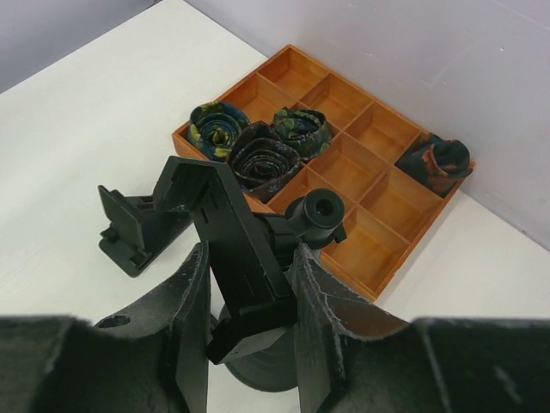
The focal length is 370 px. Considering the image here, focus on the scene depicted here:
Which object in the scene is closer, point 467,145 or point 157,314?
point 157,314

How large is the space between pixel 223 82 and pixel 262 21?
0.405 feet

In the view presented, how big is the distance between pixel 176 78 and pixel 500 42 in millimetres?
466

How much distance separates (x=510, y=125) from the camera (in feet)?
1.53

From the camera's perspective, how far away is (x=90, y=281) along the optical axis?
45.8cm

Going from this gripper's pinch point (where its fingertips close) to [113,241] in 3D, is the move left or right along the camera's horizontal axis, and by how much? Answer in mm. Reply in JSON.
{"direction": "left", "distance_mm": 201}

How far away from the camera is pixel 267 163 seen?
514 mm

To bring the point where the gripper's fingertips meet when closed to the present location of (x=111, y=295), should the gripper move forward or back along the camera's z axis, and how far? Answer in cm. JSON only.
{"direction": "forward", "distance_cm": 30.4}

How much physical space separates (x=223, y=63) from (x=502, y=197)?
493mm

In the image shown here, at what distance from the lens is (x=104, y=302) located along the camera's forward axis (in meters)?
0.45

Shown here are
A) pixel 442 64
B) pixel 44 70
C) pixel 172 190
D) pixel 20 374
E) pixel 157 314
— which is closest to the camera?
pixel 20 374

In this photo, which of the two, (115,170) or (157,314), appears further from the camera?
(115,170)

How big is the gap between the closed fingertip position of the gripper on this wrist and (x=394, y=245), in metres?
0.38

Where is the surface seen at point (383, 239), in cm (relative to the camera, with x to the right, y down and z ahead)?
(14.4, 4.4, 50.0)

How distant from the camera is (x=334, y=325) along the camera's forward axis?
6.9 centimetres

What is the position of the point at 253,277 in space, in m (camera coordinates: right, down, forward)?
(-0.007, 0.024, 0.126)

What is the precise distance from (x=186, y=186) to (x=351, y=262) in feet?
1.26

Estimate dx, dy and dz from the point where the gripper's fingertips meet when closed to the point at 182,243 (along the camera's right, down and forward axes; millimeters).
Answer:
(-116, 33, 343)

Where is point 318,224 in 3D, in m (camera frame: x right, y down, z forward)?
(0.018, 0.008, 0.158)

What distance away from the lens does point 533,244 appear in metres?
0.54

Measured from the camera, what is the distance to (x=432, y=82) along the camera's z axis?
1.639 ft

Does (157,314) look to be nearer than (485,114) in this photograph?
Yes

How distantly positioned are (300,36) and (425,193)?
317 mm

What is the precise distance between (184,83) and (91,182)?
0.23 m

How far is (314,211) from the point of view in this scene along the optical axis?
158mm

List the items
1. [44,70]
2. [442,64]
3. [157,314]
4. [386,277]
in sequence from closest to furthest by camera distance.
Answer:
[157,314], [386,277], [442,64], [44,70]

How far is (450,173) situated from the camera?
486 millimetres
